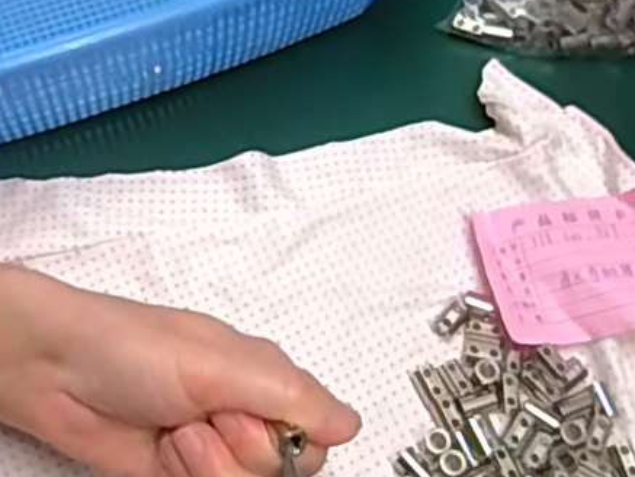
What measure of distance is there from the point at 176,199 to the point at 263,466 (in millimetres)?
147

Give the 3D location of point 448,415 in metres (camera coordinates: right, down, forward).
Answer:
(0.051, 0.068, 0.323)

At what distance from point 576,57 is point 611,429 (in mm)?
186

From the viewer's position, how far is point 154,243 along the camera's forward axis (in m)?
0.349

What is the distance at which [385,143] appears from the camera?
386mm

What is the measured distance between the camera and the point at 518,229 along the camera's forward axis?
361mm

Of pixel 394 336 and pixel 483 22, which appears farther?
pixel 483 22

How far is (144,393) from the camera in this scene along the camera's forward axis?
0.252 meters

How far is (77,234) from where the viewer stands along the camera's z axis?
1.134 feet

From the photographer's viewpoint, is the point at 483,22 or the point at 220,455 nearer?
the point at 220,455

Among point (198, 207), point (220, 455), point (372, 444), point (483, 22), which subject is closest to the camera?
point (220, 455)

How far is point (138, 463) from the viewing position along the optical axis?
0.274 m

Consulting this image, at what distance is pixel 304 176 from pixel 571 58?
0.491 ft

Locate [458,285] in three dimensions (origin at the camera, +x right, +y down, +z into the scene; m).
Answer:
(0.060, 0.020, 0.356)

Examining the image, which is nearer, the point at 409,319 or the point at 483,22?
the point at 409,319

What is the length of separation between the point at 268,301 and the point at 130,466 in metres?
0.098

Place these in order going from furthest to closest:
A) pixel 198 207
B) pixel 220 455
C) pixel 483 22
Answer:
pixel 483 22 → pixel 198 207 → pixel 220 455

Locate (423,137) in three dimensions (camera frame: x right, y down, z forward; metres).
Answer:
(0.048, -0.046, 0.386)

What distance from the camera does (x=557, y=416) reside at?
326 mm

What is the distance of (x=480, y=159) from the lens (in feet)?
1.251

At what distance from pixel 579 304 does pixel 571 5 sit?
15.2cm

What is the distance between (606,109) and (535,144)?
0.072 metres

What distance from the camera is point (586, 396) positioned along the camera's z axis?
33.2 centimetres
